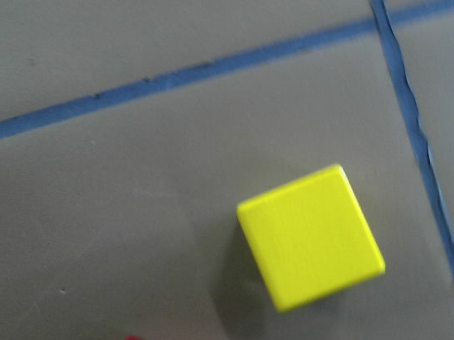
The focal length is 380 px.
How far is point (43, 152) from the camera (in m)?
0.213
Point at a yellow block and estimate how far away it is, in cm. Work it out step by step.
Location: (314, 248)
Edge pixels: (288, 184), (332, 292)
Size in the image = sqrt((332 - 288)^2 + (292 - 184)^2) = 117 px
Physical size: about 4.8 cm
Depth = focal length * physical size / size in the image = 380 * 4.8 / 117 = 15.6 cm
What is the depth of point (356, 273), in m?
0.159
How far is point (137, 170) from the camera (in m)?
0.212
